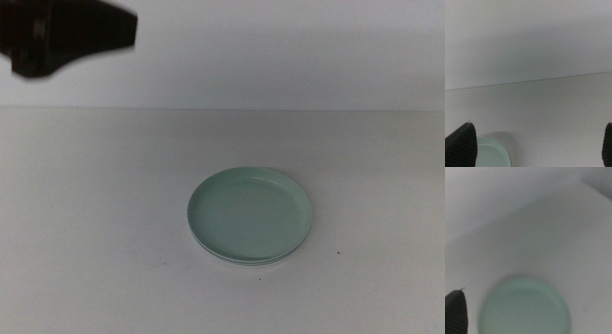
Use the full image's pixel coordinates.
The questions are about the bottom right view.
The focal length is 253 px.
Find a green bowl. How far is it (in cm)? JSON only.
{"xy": [524, 313], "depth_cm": 54.3}
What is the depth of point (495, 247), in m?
0.68
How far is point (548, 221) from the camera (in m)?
0.77
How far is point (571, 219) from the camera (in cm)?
77.6
